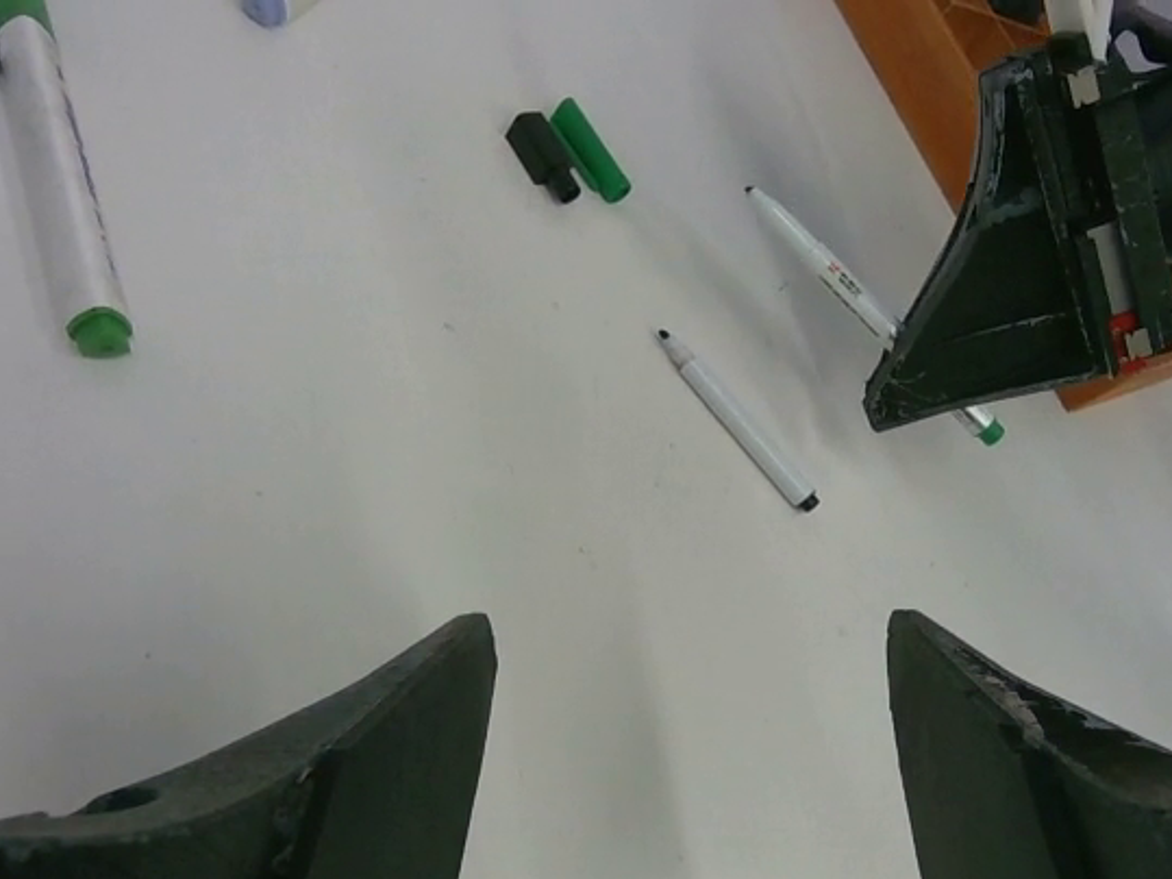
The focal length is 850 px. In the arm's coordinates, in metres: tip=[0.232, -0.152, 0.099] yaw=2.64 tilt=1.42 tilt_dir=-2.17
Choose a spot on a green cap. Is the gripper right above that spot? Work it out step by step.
Green cap: pixel (101, 331)
Where the gripper would land: (487, 748)
Gap right in the picture ≈ -0.108 m
Gap up in the picture ≈ 0.079 m
Picture right, in the arm's axes = (cos(yaw), sin(yaw)) = (cos(2.64), sin(2.64)) = (-0.877, 0.481)
Picture up, in the arm's axes = (-sin(yaw), cos(yaw)) = (-0.481, -0.877)
Move = gap right × picture right + gap up × picture up = -0.108 × (-0.877, 0.481) + 0.079 × (-0.481, -0.877) = (0.057, -0.121) m
New position = tip + move = (0.232, -0.152) + (0.057, -0.121) = (0.289, -0.273) m
Length of the move = √(0.057² + (-0.121)²) = 0.134 m
Lined up (within 0.02 m)? 0.134 ≥ 0.02, so no
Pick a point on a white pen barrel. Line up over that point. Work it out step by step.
White pen barrel: pixel (61, 196)
Where the gripper would land: (487, 748)
Gap right in the picture ≈ -0.126 m
Gap up in the picture ≈ 0.112 m
Picture right, in the arm's axes = (cos(yaw), sin(yaw)) = (cos(2.64), sin(2.64)) = (-0.877, 0.481)
Picture up, in the arm's axes = (-sin(yaw), cos(yaw)) = (-0.481, -0.877)
Move = gap right × picture right + gap up × picture up = -0.126 × (-0.877, 0.481) + 0.112 × (-0.481, -0.877) = (0.057, -0.159) m
New position = tip + move = (0.232, -0.152) + (0.057, -0.159) = (0.289, -0.311) m
Length of the move = √(0.057² + (-0.159)²) = 0.169 m
Lined up before moving (within 0.02 m)? 0.169 ≥ 0.02, so no
